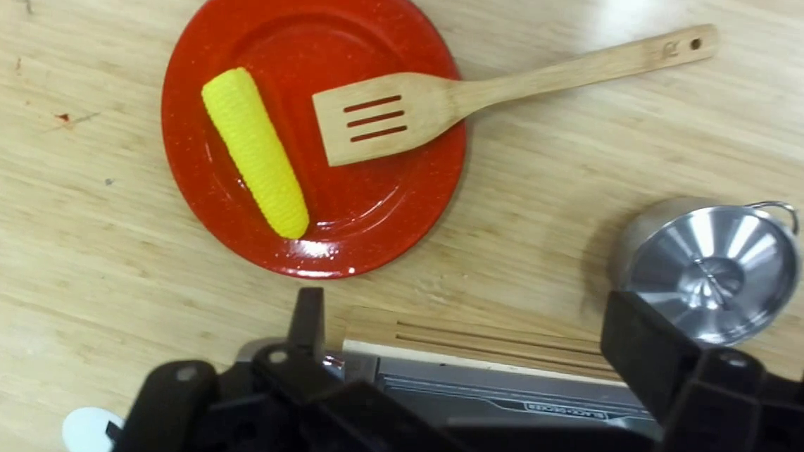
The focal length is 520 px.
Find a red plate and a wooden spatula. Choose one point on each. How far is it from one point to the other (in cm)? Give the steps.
Red plate: pixel (317, 39), depth ≈ 41.4 cm
Wooden spatula: pixel (386, 113), depth ≈ 40.3 cm
Gap in the image plane ≈ 8.3 cm
Depth gap = 41.4 - 40.3 = 1.1 cm
Total distance = √(gap in the image plane² + depth gap²) = √(8.3² + 1.1²) = 8.4 cm
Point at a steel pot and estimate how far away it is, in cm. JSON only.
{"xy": [707, 254], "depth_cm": 38.1}
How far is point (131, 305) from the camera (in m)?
0.530
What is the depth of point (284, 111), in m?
0.438
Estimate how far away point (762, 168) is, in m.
0.410
